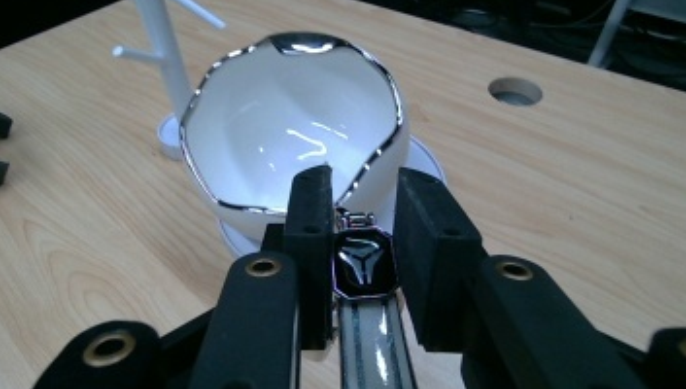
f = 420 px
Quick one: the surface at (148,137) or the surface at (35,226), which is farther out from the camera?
The surface at (148,137).
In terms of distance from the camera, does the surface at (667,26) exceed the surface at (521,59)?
Yep.
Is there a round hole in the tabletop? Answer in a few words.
Yes, towards the upper right.
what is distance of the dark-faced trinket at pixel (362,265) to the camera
Roughly 0.098 m.
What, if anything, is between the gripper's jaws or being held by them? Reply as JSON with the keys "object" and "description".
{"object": "small trinket", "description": "dark octagonal face with a silvery three-armed emblem and a shiny metallic rim"}
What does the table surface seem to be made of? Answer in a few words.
Light wood or wood-effect laminate
